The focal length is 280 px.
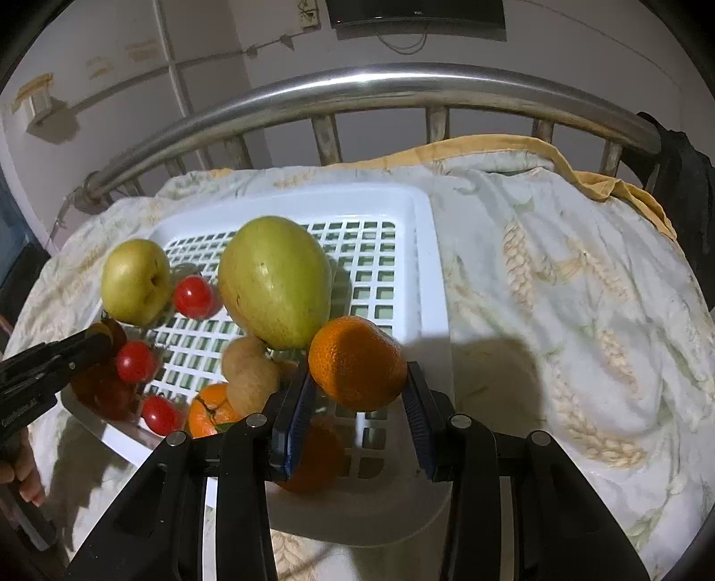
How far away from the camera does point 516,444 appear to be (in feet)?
0.214

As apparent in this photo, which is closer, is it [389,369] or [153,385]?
[389,369]

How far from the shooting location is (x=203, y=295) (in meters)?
0.178

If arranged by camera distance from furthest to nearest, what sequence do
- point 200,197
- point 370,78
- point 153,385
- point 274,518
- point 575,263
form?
point 200,197 > point 370,78 > point 575,263 > point 153,385 > point 274,518

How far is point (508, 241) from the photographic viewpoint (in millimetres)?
188

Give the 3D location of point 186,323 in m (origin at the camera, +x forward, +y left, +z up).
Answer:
(0.188, 0.134, -0.019)

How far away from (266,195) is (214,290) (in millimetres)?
108

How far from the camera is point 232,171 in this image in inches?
12.84

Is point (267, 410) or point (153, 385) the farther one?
point (153, 385)

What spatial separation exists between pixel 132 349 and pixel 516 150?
42.4cm

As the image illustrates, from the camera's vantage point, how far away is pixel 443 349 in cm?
12.4

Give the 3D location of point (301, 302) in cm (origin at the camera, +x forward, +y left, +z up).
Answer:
(12.9, 2.6, -0.2)

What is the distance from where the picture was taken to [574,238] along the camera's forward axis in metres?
0.185

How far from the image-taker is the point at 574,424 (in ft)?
0.346

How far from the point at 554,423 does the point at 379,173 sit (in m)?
0.302

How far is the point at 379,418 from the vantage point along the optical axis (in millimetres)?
130

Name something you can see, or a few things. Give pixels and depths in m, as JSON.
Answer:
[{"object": "white slotted tray", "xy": [425, 267], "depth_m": 0.160}, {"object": "floral bedsheet", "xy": [581, 291], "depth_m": 0.159}]

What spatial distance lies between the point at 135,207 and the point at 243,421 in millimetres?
435
